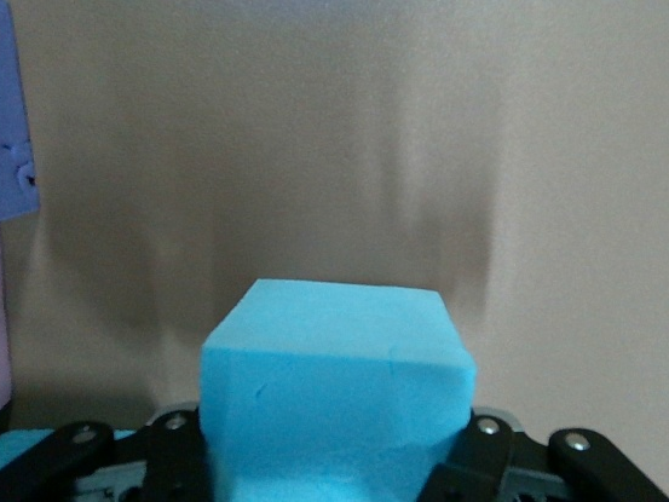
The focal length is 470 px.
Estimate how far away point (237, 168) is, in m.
0.149
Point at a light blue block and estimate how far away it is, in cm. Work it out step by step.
Location: (338, 386)
Edge pixels: (201, 388), (471, 395)
Size in the image = sqrt((471 - 201)^2 + (395 - 388)^2) = 270 px
True size ≈ 6.1 cm
Depth = focal length * true size / size in the image = 470 * 6.1 / 270 = 10.6 cm
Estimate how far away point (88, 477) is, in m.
0.101
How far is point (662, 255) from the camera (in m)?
0.167
